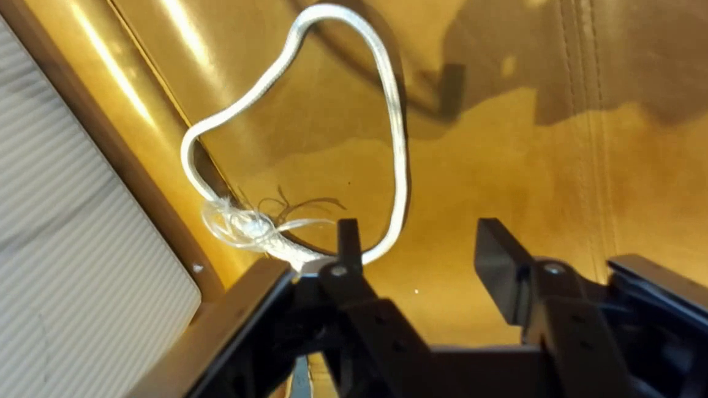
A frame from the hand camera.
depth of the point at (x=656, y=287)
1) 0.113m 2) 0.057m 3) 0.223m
1)

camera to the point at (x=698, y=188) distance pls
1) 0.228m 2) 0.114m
1)

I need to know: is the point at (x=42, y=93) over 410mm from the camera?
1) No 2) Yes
1)

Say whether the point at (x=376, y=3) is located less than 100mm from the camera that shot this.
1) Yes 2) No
2)

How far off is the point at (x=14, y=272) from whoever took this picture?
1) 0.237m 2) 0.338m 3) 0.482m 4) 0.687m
1)

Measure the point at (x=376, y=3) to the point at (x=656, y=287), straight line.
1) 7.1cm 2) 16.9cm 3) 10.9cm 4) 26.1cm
2)

